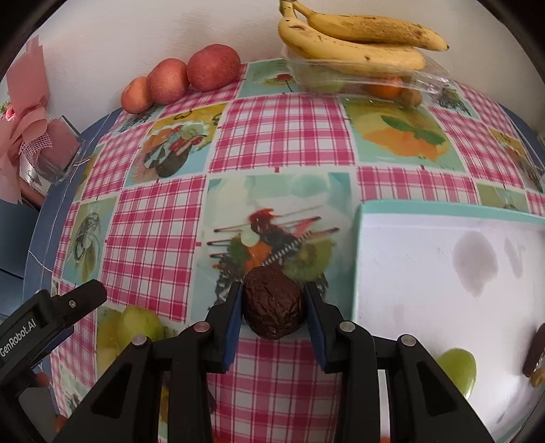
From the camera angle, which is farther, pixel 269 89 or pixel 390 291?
pixel 269 89

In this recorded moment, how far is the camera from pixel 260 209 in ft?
0.489

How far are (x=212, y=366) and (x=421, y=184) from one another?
0.173m

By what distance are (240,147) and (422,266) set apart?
171 mm

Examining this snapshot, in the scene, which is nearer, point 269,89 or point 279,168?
point 279,168

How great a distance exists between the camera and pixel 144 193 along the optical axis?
18.1cm

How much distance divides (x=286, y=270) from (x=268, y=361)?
6.0 centimetres

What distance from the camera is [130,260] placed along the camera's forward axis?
6.24 inches

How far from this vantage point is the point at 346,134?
156mm

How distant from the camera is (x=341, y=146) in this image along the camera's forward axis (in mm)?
151

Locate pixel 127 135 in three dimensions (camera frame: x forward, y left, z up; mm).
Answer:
(237, 221, 151)

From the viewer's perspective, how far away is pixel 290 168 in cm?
15.4

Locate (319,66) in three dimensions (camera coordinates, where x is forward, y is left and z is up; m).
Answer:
(0.142, -0.043, 0.152)

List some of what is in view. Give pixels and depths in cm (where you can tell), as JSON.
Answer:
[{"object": "dark brown wrinkled fruit", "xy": [273, 312], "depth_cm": 10.0}, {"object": "green fruit", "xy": [458, 370]}]

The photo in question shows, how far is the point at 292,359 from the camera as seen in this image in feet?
0.366

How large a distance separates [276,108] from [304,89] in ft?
0.160

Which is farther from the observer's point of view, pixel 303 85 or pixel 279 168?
pixel 303 85

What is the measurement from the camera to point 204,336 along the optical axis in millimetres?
69
